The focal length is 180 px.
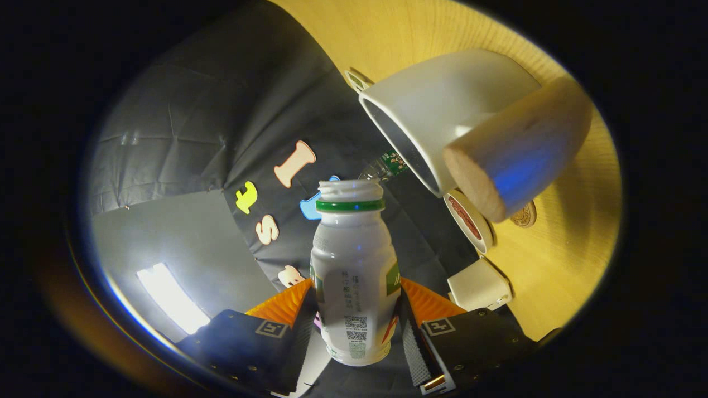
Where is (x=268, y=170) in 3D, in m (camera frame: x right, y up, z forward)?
(-0.519, 0.204, 1.019)

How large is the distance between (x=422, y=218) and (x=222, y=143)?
136.6 centimetres

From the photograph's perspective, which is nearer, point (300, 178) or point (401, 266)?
point (401, 266)

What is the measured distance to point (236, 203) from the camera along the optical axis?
118.1cm

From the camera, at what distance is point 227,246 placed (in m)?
1.188

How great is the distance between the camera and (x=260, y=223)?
3.531ft

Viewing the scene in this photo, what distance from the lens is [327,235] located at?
0.096m

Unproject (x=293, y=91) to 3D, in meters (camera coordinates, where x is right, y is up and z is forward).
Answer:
(-0.353, 0.723, 0.846)

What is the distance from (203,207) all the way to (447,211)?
178.4 cm

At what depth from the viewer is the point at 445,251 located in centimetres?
66.0

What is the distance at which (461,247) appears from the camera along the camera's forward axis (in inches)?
24.89

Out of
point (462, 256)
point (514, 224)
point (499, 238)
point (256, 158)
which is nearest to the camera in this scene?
point (514, 224)

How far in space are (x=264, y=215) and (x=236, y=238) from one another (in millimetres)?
484

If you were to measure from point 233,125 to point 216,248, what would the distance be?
110.7 centimetres

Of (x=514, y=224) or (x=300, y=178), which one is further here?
(x=300, y=178)

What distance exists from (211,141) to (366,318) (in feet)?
4.699

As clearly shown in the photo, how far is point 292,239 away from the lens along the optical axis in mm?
969

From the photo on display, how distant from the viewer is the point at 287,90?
840mm

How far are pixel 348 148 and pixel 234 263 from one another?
4.342 ft

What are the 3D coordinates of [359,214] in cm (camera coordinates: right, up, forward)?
(0.3, -0.9, 9.5)

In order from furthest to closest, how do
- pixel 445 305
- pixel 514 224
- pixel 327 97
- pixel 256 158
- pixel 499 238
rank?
pixel 256 158 → pixel 327 97 → pixel 499 238 → pixel 514 224 → pixel 445 305

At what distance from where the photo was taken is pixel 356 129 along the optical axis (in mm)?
797
